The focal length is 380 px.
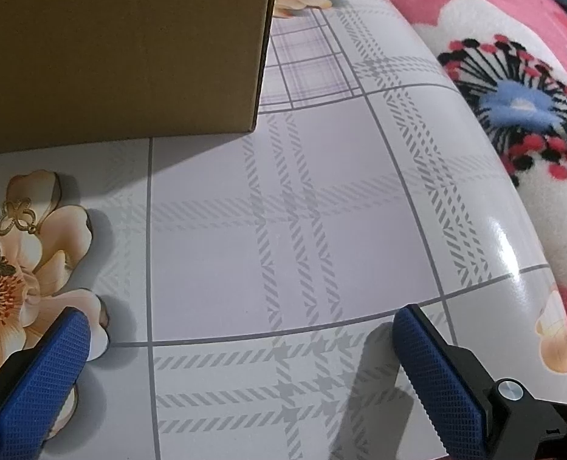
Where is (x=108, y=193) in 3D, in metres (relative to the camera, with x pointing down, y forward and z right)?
(-0.014, 0.130, -0.066)

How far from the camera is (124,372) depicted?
0.332ft

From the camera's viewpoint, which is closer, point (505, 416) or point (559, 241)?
point (505, 416)

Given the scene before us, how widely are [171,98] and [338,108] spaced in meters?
0.071

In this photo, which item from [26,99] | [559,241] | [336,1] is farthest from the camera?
[336,1]

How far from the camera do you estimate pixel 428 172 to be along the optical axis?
0.451ft

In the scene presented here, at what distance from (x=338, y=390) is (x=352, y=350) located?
0.044ft

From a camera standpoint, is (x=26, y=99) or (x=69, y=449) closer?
(x=69, y=449)

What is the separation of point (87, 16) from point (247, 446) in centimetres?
13.7

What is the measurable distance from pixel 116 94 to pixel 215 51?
4.0 cm

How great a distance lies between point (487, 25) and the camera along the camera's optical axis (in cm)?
18.7

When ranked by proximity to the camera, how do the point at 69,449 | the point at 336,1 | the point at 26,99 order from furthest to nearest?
the point at 336,1
the point at 26,99
the point at 69,449

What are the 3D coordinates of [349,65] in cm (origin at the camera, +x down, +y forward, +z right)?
(-8.0, 16.8, 3.3)

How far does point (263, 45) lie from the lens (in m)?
0.116

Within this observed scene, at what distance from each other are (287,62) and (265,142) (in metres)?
0.053

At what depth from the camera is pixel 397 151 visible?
143 millimetres

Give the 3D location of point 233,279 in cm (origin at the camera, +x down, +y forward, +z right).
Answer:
(1.6, 12.1, -1.6)

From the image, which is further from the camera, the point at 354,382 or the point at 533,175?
the point at 533,175

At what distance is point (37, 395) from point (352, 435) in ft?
0.287

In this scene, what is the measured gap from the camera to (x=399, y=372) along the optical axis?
4.32 inches

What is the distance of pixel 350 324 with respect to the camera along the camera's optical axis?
116mm

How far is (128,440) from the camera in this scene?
91 mm

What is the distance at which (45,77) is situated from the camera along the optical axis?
0.336 feet
